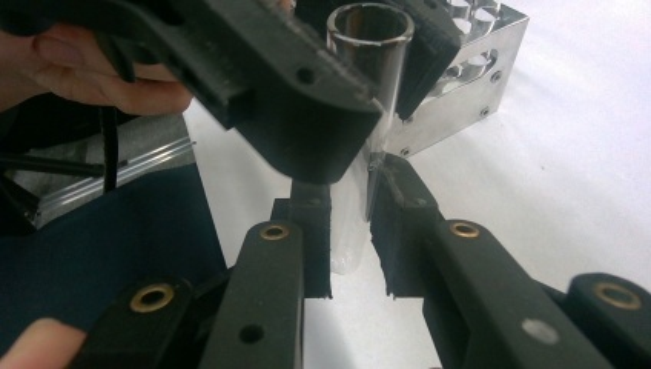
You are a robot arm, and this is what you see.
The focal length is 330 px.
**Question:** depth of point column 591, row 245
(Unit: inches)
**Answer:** 7.2

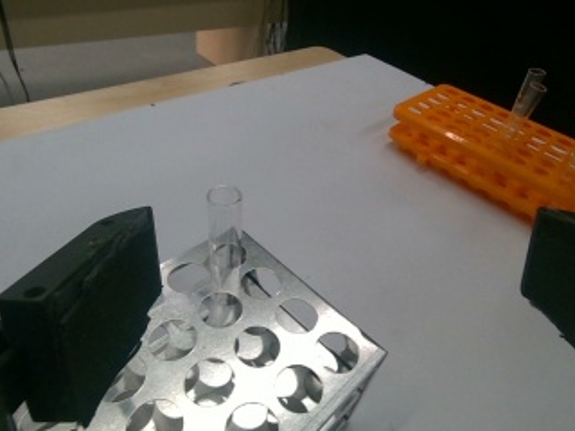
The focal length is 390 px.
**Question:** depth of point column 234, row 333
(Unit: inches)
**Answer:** 6.4

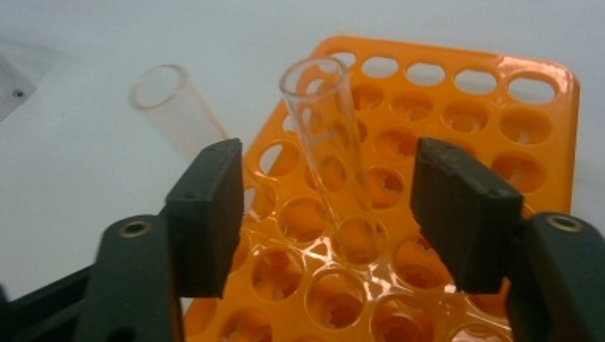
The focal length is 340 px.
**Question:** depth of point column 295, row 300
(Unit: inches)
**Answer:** 4.6

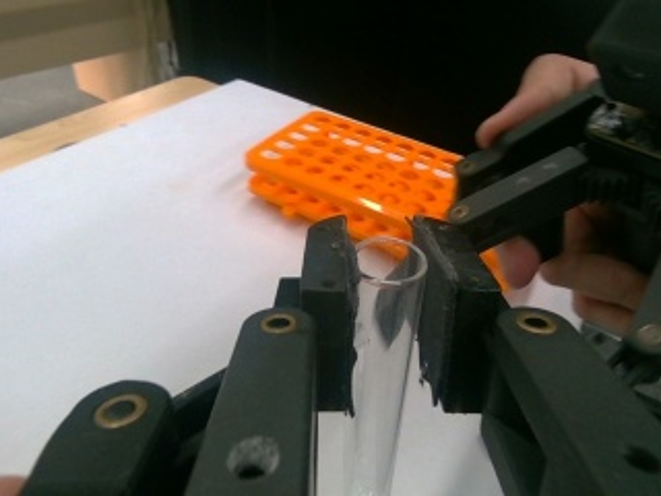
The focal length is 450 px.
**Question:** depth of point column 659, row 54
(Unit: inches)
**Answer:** 4.2

